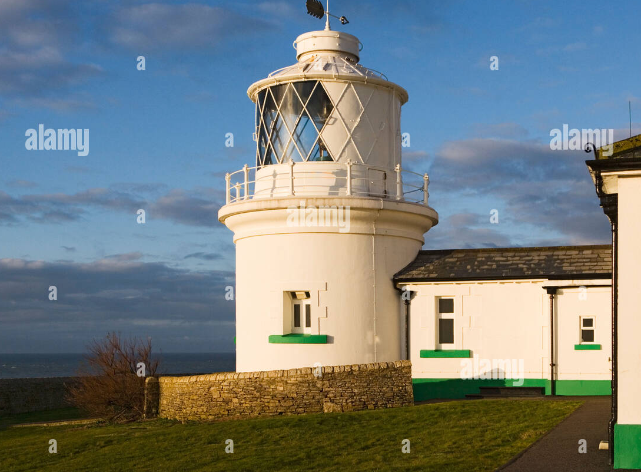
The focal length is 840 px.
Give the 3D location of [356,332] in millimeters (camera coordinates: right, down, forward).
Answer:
(832, 2237, 19340)

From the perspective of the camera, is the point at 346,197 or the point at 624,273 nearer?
the point at 624,273

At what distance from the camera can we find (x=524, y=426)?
13.5m

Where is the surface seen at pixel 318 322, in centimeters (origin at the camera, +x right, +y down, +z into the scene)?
(-4, 198, 1928)

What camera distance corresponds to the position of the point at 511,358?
19.1m

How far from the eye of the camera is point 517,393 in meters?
18.9

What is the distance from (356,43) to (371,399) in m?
9.23

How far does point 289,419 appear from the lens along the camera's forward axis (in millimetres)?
16120

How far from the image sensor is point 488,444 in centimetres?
1209

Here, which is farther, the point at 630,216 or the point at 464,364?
the point at 464,364

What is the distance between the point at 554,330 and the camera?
61.1 feet

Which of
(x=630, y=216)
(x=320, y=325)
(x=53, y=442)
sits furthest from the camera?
(x=320, y=325)

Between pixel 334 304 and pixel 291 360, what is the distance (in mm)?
1637

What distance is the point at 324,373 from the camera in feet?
56.5

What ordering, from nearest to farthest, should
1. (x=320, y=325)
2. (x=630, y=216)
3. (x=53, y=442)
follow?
(x=630, y=216), (x=53, y=442), (x=320, y=325)

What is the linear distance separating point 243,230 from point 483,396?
22.6ft

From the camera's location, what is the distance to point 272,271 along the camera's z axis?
19.6 metres

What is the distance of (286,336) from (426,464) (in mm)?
8657

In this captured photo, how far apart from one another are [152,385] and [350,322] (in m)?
5.03

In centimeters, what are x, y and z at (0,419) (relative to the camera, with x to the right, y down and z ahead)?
(-1029, 590, 2682)

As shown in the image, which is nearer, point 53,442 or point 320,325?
point 53,442

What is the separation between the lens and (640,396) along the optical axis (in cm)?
1003

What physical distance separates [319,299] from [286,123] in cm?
434
